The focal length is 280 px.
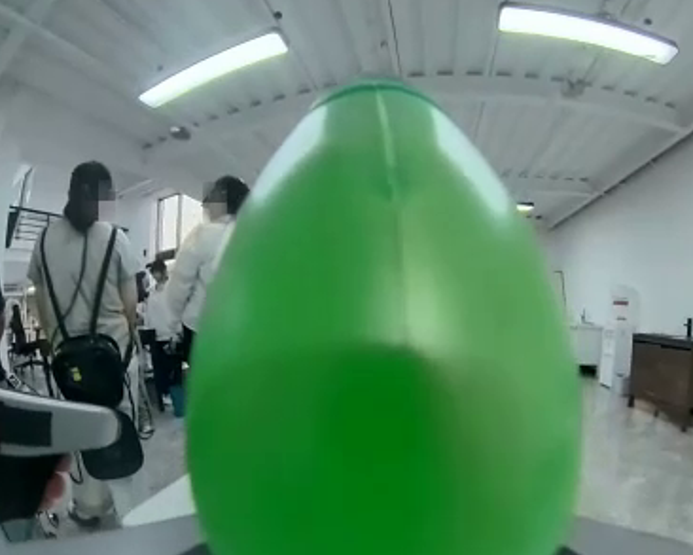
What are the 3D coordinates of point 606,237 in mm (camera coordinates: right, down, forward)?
(3515, -753, 3136)

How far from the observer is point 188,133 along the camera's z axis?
242.7 centimetres

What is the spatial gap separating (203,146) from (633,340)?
465.1cm

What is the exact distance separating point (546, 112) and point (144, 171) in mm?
4269

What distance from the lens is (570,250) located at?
411.2cm

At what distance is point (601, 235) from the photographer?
10.693 feet

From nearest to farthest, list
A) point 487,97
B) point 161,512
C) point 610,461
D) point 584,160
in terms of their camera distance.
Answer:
point 161,512
point 610,461
point 487,97
point 584,160

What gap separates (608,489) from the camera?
32.97 inches

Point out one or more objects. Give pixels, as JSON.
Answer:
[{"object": "bottle", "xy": [383, 383]}]

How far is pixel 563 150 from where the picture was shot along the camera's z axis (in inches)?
111.42

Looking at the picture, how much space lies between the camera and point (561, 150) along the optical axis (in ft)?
9.286

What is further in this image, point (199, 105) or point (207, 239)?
point (199, 105)

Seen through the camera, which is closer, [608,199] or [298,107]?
[298,107]

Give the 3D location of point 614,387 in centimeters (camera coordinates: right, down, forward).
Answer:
(313.0, 110.6, 235.1)

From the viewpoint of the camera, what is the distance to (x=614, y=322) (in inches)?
102.72

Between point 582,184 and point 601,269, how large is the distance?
1.233m

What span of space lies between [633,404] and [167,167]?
5.918m

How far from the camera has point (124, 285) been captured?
1.023m
